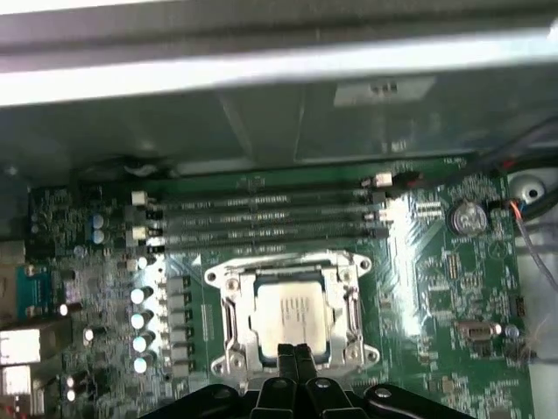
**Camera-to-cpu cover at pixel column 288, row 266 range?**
21.0 cm.

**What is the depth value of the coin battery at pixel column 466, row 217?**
21.0 cm.

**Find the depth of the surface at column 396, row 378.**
20.9 cm.

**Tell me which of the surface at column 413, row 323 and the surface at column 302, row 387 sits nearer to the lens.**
The surface at column 302, row 387.

